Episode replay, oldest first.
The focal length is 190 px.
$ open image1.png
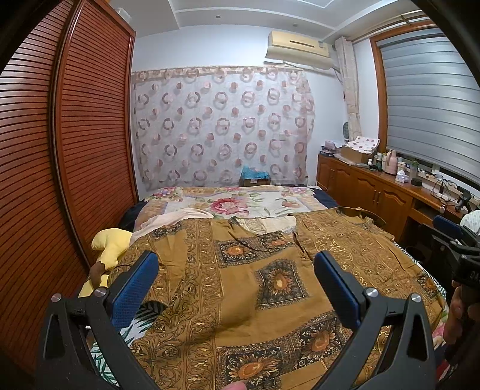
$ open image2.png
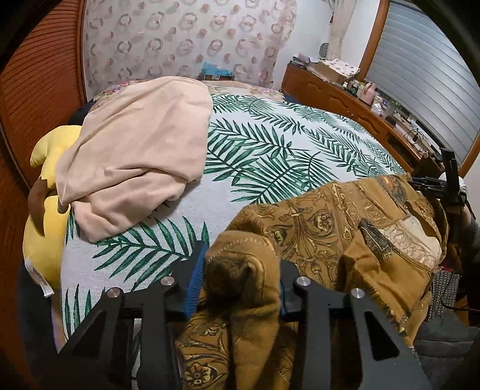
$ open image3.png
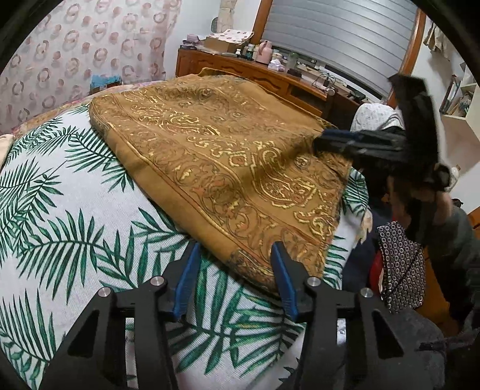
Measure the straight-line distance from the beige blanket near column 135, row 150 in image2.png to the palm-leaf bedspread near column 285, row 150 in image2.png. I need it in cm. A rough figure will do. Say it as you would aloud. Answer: Eighteen centimetres.
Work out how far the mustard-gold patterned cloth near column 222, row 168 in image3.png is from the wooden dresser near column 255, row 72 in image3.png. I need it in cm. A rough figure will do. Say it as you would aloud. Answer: One hundred forty-five centimetres.
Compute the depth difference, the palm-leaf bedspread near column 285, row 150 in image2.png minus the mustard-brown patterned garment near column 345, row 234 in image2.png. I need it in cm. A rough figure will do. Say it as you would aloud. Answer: Nine centimetres.
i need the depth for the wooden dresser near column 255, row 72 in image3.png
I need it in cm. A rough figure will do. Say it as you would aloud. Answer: One hundred nineteen centimetres.
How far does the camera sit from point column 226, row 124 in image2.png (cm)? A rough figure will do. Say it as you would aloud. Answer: Twenty-five centimetres.
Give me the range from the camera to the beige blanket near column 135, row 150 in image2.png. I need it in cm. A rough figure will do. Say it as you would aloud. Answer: Fifteen centimetres.
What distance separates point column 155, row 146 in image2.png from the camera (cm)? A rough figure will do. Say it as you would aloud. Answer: Fifteen centimetres.
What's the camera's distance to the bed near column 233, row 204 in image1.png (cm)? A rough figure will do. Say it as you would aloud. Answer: One hundred twenty-nine centimetres.
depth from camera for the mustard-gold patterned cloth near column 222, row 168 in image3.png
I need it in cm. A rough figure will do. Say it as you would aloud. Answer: Fifteen centimetres.
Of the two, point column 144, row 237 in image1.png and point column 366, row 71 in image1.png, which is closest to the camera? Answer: Point column 144, row 237 in image1.png.
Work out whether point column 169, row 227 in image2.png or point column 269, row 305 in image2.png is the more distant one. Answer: Point column 169, row 227 in image2.png.
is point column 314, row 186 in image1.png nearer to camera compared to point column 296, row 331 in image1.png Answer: Nope.
